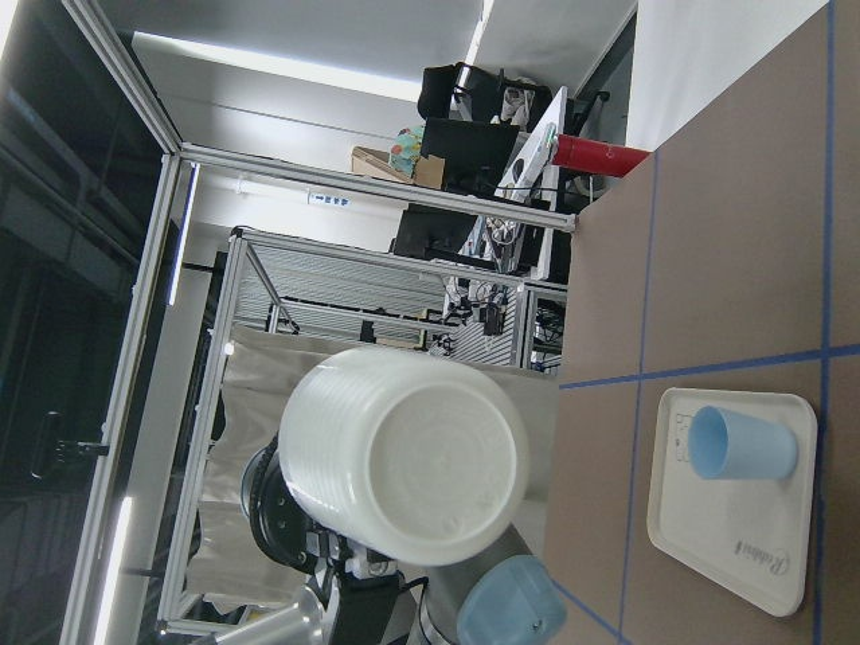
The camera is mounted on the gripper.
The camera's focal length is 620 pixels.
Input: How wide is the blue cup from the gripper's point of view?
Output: ~2.5 in.
